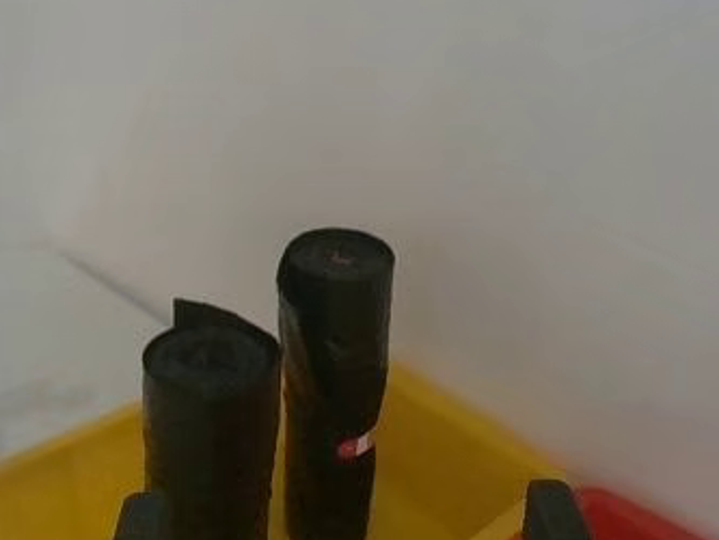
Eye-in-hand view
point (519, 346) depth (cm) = 40.1
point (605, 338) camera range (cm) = 36.9
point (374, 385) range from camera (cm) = 36.7
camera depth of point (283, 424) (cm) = 39.6
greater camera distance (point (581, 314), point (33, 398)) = point (33, 398)
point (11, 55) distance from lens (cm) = 64.4
